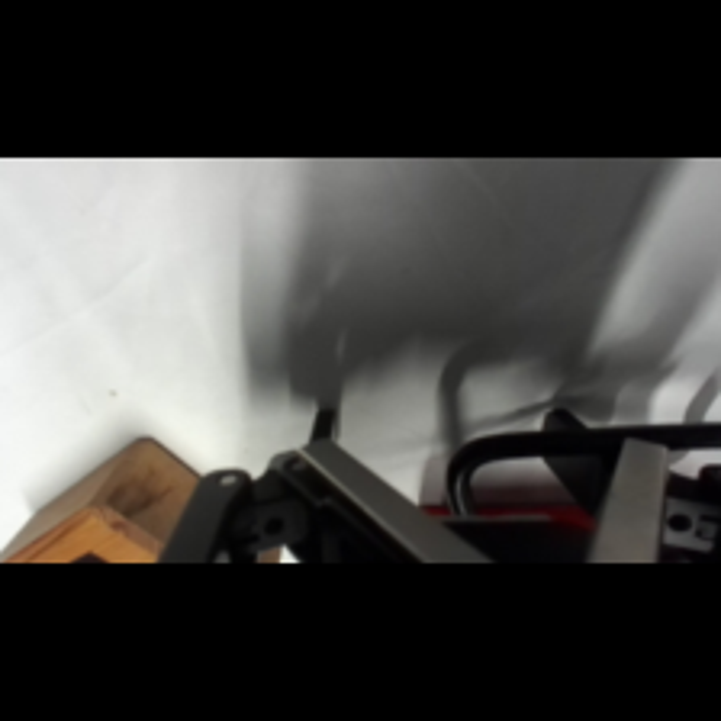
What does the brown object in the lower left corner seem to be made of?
It seems to be made of wood.

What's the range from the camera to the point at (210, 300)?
In this image, the depth of the point at (210, 300) is roughly 5.3 inches.

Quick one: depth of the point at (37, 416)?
The point at (37, 416) has a depth from the camera of 6.4 inches.

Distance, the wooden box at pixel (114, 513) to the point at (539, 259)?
The direct distance between the wooden box at pixel (114, 513) and the point at (539, 259) works out to 6.7 inches.

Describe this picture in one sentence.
Black and grey gripper parts reach over a white surface with dark shadows on it, with a brown wooden object at the lower left and something red partly hidden at the lower right.

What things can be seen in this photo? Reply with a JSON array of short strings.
["wooden box-like object", "black and grey gripper parts", "red object partly hidden", "white surface", "shadows"]

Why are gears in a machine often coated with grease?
Grease reduces friction and wear between the gear teeth.

